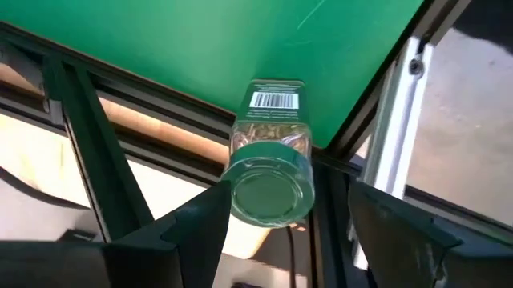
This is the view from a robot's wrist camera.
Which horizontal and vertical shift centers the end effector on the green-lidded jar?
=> 0.006 metres left; 0.007 metres up.
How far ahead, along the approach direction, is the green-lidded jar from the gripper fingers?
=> 0.006 metres.
